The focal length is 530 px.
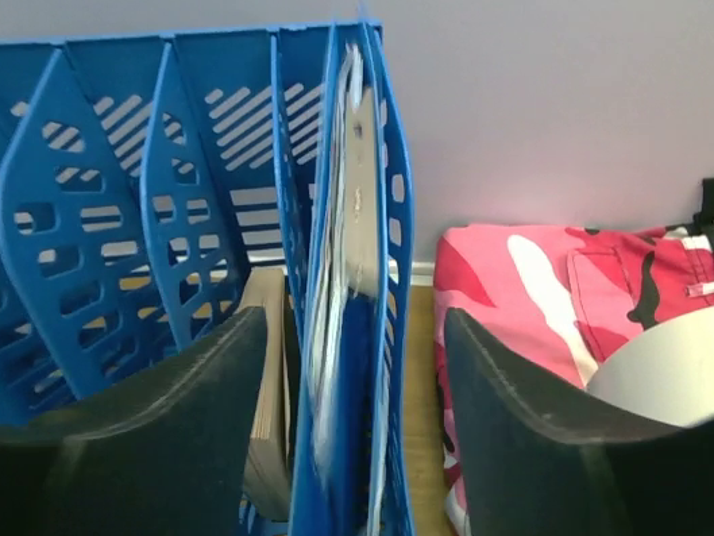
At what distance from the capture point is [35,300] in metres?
0.23

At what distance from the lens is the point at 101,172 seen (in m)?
0.30

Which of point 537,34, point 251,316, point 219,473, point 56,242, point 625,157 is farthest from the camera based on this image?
point 625,157

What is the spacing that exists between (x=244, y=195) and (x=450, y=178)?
0.19 meters

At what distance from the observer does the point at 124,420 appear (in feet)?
0.24

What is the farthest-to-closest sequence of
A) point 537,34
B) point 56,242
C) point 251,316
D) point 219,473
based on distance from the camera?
point 537,34 → point 56,242 → point 251,316 → point 219,473

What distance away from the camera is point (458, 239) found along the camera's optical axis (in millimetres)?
501

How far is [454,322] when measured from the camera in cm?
13.4

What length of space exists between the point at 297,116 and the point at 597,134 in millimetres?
260

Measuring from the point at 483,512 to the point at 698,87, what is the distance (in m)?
0.41

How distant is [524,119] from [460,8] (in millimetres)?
109

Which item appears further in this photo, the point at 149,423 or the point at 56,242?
the point at 56,242

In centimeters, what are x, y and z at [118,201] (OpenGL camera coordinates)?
(-14.4, 4.0, -32.3)

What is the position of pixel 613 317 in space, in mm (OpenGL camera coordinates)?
(231, -45, -466)

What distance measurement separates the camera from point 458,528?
382 millimetres

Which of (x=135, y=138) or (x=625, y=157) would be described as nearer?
(x=135, y=138)

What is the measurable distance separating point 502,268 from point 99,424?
17.54 inches

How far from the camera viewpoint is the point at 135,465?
2.83 inches

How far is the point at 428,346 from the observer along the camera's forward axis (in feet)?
1.62

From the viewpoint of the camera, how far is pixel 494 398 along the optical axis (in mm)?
89

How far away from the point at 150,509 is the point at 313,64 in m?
0.26

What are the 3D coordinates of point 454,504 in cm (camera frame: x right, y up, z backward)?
(7.0, -17.0, -38.2)

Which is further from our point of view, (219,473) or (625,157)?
(625,157)
